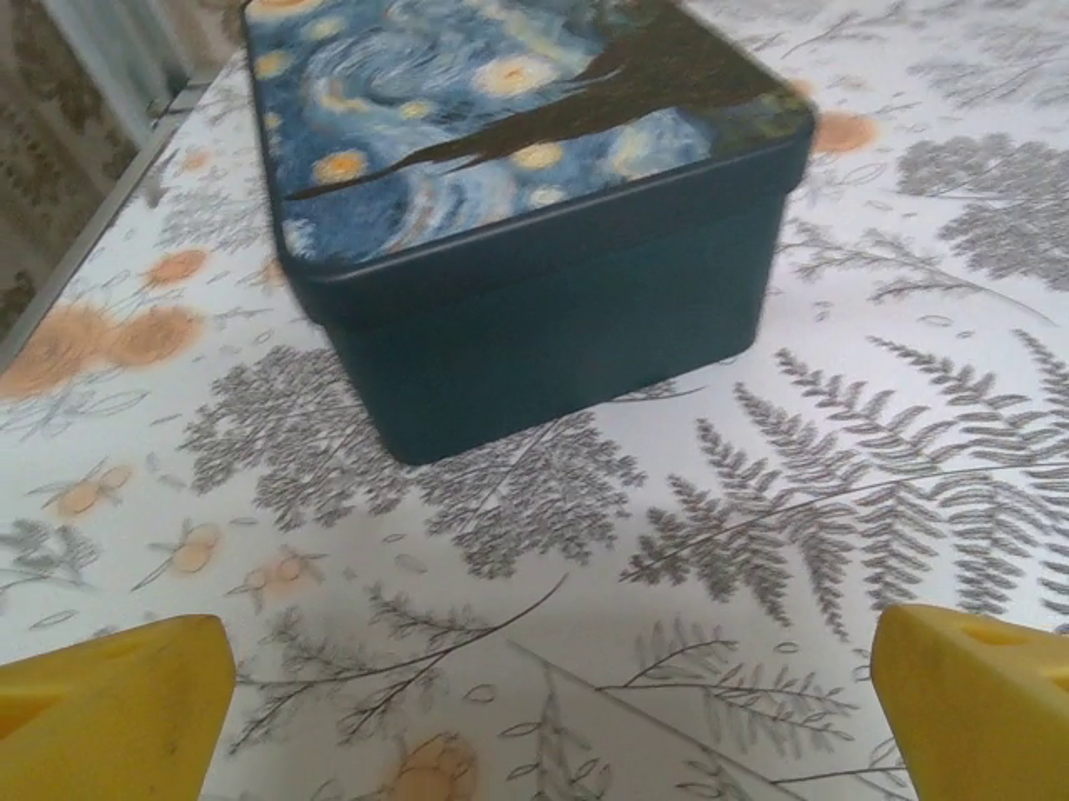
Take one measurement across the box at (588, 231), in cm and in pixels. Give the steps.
Actual size: about 12.2 cm
Edges: (274, 231), (777, 231)
Size in the image = 777 - 274 = 503 px
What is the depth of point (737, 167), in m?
0.147
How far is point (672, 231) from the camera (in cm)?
15.4
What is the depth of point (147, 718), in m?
0.076
